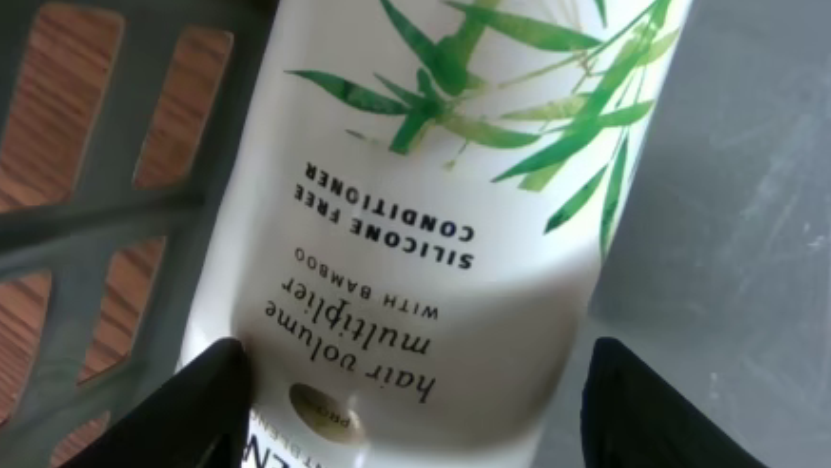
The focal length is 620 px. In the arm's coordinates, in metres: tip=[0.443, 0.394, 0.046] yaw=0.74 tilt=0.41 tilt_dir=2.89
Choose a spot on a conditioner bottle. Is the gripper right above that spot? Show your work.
Conditioner bottle: at (461, 153)
Spot straight below the gripper: (400, 372)
Error right in the picture: about 0.010 m
Error up in the picture: about 0.037 m
Picture right, in the arm's axes = (cos(yaw), sin(yaw)) = (cos(0.74), sin(0.74)) = (0.738, 0.674)
Picture up, in the arm's axes = (-sin(yaw), cos(yaw)) = (-0.674, 0.738)
Move = error right * picture right + error up * picture up = 0.010 * (0.738, 0.674) + 0.037 * (-0.674, 0.738) = (-0.018, 0.034) m
New position = tip + move = (0.443, 0.394) + (-0.018, 0.034) = (0.425, 0.428) m
Length of the move = sqrt((-0.018)^2 + 0.034^2) = 0.038 m
Lined up (within 0.02 m)? 0.038 >= 0.02, so no
